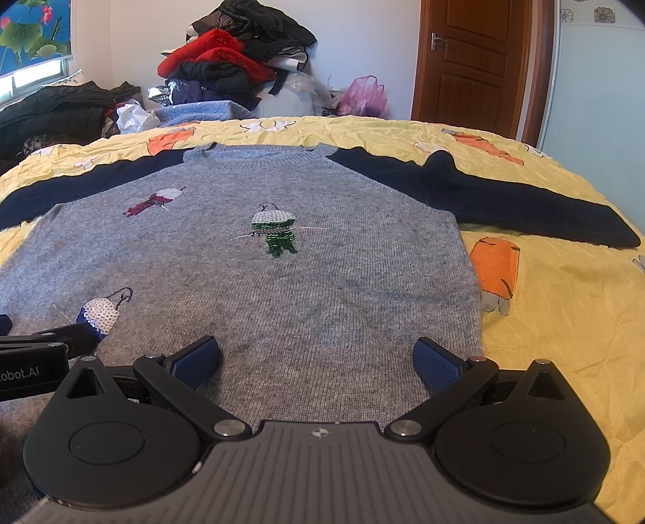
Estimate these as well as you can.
### Which of these two is further from the camera: point [459, 29], the yellow cartoon-print sheet seen at [564, 323]?
Point [459, 29].

### Which of these two is further from the camera: point [286, 16], point [269, 158]?
Point [286, 16].

### Which of these two is further from the camera: point [343, 68], point [288, 94]?
Point [343, 68].

### Which of these two is further from the camera: point [206, 169], point [433, 91]?
Point [433, 91].

### How far do you reckon the yellow cartoon-print sheet seen at [564, 323] is from point [433, 91]? No need to be exact.
222 cm.

